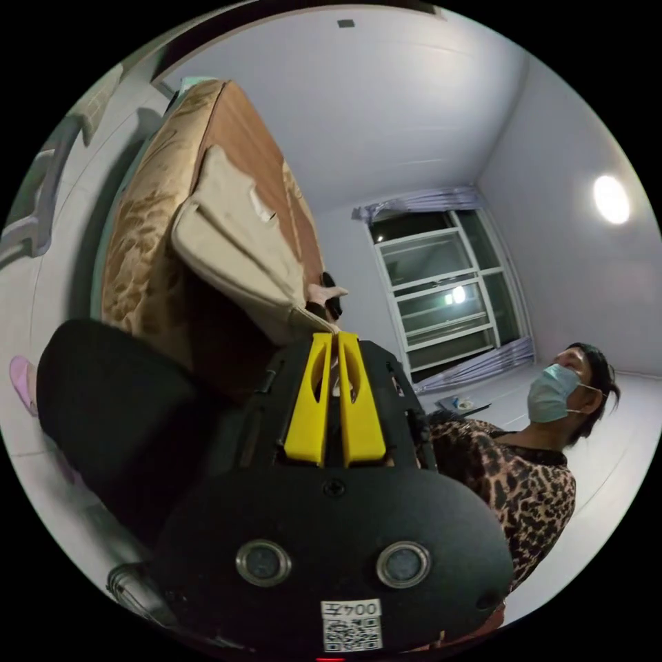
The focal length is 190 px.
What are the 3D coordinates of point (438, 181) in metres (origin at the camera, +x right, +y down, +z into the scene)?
(1.770, -2.648, 2.375)

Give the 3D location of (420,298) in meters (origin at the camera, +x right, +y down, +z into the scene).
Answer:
(1.323, -0.600, 2.782)

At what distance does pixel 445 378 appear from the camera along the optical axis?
97.00 inches

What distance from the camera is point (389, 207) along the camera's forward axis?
2.750 meters

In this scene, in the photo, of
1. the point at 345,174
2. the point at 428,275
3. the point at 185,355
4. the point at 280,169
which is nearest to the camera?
the point at 185,355

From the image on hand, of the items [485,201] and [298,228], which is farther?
[485,201]

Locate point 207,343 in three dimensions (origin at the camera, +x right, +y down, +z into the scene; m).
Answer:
(-0.236, 0.012, 0.318)

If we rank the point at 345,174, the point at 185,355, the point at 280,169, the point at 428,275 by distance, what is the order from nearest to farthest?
the point at 185,355 < the point at 280,169 < the point at 345,174 < the point at 428,275

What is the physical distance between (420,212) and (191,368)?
3.733m

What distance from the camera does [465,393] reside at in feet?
7.359

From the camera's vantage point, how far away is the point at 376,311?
2.819 meters

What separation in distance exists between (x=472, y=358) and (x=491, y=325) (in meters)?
0.619

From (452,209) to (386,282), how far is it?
1897 mm

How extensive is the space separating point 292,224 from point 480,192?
3.636 m

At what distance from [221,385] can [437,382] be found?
9.162ft

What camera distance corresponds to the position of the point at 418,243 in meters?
2.839

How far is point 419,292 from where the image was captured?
277.1 cm

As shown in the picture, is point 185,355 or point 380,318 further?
point 380,318

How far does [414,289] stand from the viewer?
2798 millimetres

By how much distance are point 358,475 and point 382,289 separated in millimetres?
2958

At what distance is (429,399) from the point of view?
2.428 m

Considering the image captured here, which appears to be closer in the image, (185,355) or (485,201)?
(185,355)

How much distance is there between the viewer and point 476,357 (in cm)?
237.5
